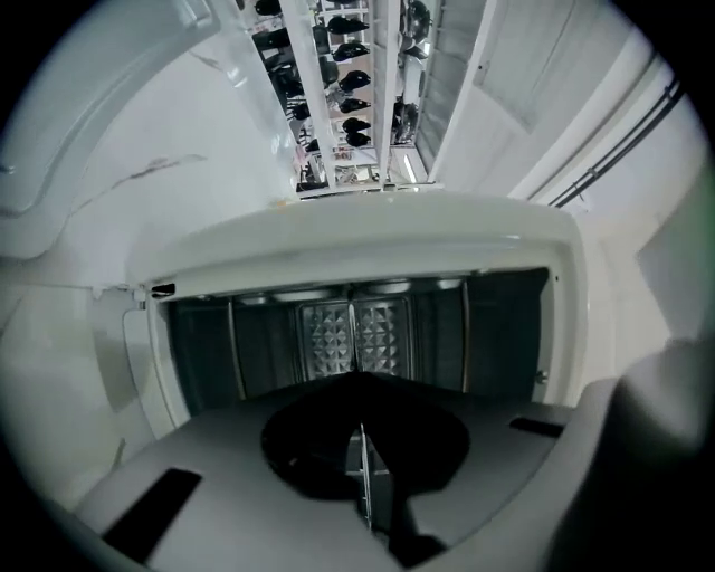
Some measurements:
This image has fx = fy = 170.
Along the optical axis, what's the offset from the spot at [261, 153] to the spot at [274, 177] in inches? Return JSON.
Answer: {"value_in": 2.2}
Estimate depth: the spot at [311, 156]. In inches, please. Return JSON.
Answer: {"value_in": 61.6}
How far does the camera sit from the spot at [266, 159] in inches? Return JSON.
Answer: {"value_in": 9.9}
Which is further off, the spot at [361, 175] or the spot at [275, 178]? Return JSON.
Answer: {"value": "spot at [361, 175]"}
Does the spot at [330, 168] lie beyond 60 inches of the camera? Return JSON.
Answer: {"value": false}
